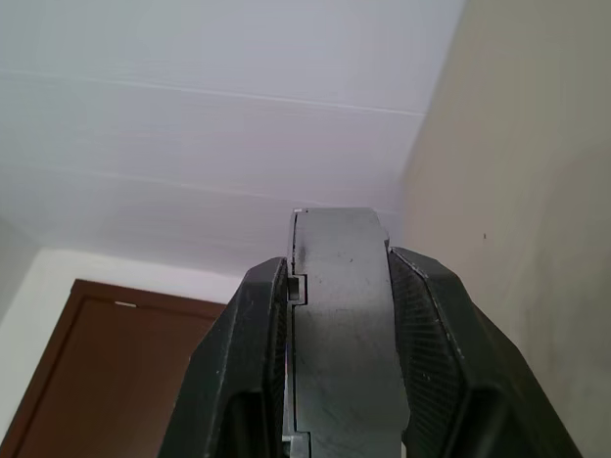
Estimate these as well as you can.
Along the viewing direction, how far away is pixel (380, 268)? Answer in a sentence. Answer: Pixel (380, 268) sits 0.097 metres from the camera.
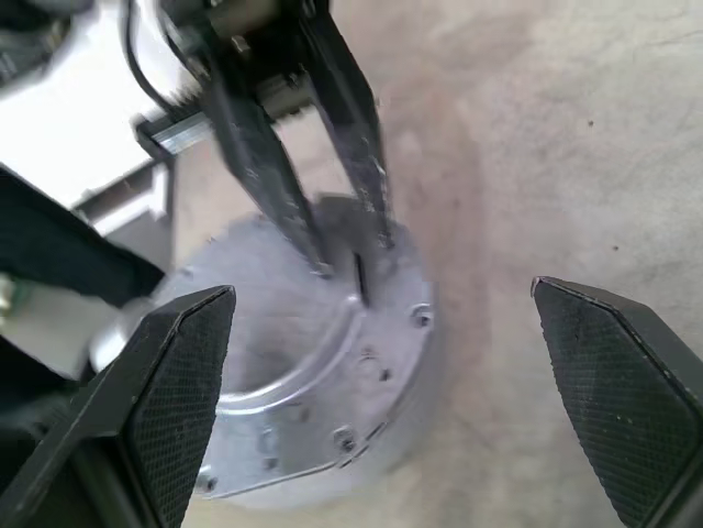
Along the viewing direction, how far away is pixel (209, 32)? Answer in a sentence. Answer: Pixel (209, 32) sits 0.121 metres from the camera.
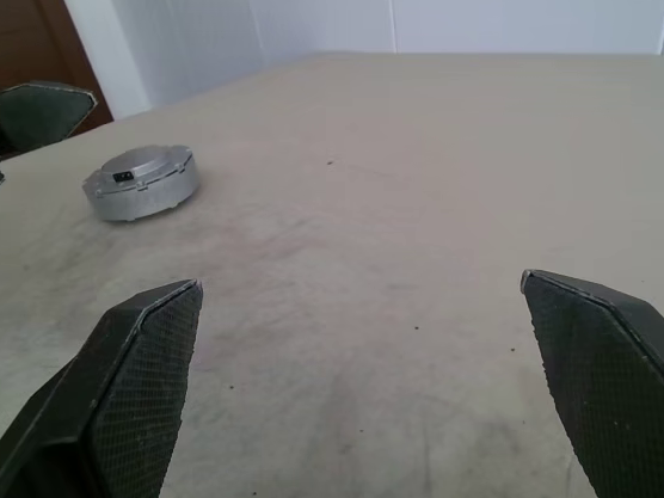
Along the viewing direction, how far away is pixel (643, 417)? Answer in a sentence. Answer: Pixel (643, 417) sits 0.066 metres from the camera.
